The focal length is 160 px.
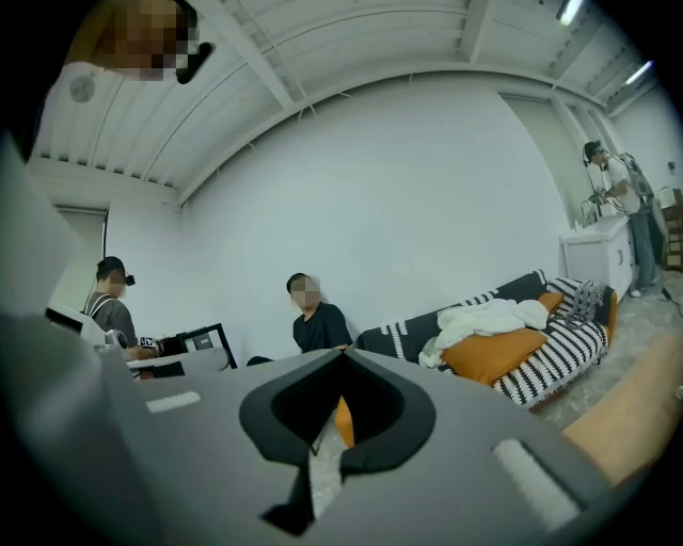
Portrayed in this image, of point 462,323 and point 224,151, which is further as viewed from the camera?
point 224,151

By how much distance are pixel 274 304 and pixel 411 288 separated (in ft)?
3.56

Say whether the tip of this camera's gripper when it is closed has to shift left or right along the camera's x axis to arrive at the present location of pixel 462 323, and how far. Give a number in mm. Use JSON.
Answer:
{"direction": "right", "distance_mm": 694}

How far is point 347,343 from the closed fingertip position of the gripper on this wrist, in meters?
0.84

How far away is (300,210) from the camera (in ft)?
3.97

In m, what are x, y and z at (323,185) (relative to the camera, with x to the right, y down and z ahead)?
(-0.148, -0.662, 1.152)

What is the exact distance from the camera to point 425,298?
1.01 m

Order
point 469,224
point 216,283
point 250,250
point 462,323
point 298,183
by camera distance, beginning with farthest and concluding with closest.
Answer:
point 216,283, point 250,250, point 298,183, point 469,224, point 462,323

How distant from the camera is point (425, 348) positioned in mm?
867

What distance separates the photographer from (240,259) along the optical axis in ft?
4.55

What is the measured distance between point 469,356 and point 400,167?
48.48 inches

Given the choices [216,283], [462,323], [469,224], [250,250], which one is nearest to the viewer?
[462,323]

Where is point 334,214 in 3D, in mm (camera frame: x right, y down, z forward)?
(-63, -410, 1141)

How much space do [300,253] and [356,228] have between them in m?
0.47

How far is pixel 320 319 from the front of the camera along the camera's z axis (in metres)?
0.94

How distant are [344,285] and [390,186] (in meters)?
0.78

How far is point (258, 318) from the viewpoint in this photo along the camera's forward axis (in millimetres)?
1358

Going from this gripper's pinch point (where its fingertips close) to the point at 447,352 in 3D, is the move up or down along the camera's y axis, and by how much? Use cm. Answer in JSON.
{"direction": "down", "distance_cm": 39.5}

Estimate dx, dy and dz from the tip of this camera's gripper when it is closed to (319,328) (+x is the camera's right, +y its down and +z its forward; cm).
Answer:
(-13.2, 29.1, 81.3)

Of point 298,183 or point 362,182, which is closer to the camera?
point 362,182

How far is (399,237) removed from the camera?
3.397 feet

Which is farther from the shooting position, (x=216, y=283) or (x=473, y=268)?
(x=216, y=283)

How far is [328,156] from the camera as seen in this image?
3.714 ft

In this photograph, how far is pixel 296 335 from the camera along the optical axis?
110.5cm

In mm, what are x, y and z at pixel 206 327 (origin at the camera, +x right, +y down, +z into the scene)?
(-1141, 477, 1072)

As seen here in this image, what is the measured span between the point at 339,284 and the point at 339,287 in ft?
0.08

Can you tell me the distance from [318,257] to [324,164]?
745 millimetres
